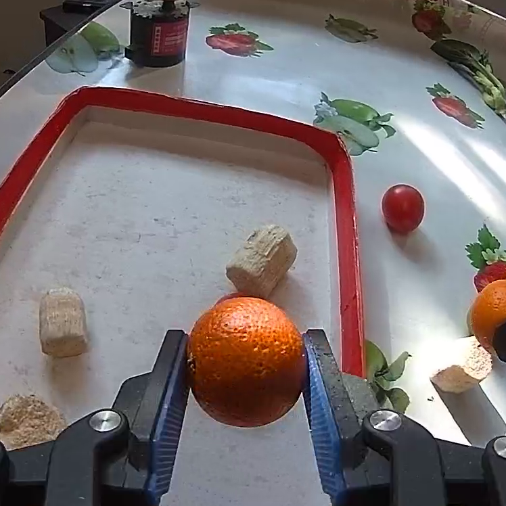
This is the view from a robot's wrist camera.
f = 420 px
Which of the red tomato located at column 401, row 203 or the orange located at column 247, row 353 sits with a smaller gap to the image's lower border?
(A) the red tomato (B) the orange
B
If the red tomato located at column 401, row 203 and the orange located at column 247, row 353 were slid sideways until both sat on one line of sight from the camera, which would block the view of the other, the red tomato located at column 401, row 203 or the orange located at column 247, row 353?
(A) the orange (B) the red tomato
A
If the camera had to face the red tomato located at column 401, row 203 squarely, which way would it rotate, left or right?
(A) right (B) left
A
To crop this photo so the red tomato located at column 401, row 203 is cut out but the orange located at column 247, row 353 stays in, which side should be trimmed: right or left?
(A) left (B) right
B
If pixel size alone were used to judge real size, would that method underestimate or overestimate the orange located at column 247, row 353 relative to the red tomato located at column 401, row 203?
(A) overestimate (B) underestimate
A
